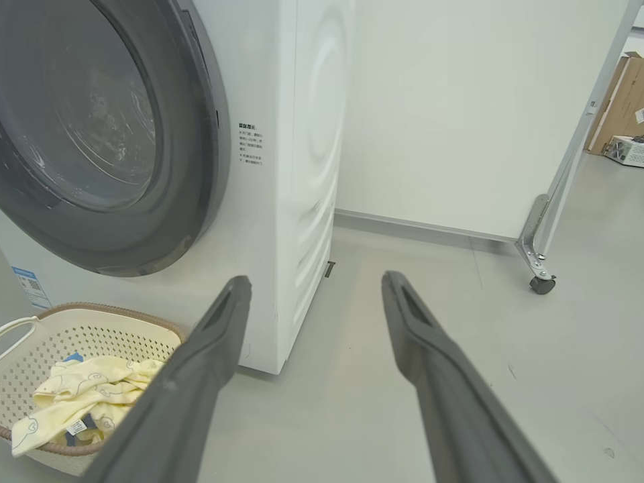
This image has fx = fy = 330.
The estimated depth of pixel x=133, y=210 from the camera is 47 centimeters.
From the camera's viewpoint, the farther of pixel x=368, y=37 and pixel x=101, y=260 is pixel x=368, y=37.
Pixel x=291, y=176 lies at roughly 45 centimeters from the camera.
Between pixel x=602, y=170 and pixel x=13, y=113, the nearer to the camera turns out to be pixel x=13, y=113.
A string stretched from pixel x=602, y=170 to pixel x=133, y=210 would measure 256 centimeters.
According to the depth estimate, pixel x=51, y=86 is 48 centimeters from the camera.
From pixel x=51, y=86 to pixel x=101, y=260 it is 27 centimeters.
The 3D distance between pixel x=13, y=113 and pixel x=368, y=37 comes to 76 centimeters.
